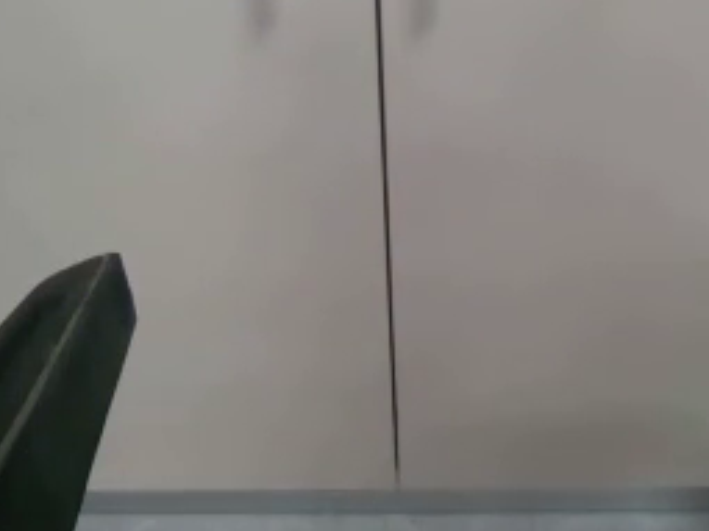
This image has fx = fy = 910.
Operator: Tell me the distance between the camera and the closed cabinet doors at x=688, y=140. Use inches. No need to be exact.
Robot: roughly 21 in
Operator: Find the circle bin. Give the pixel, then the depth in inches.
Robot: The camera can't see the circle bin from here.
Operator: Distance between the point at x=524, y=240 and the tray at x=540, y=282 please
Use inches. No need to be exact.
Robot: No tray in view, so I can't say.
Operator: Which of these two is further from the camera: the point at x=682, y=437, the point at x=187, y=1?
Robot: the point at x=682, y=437
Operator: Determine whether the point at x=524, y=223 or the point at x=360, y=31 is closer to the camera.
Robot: the point at x=360, y=31
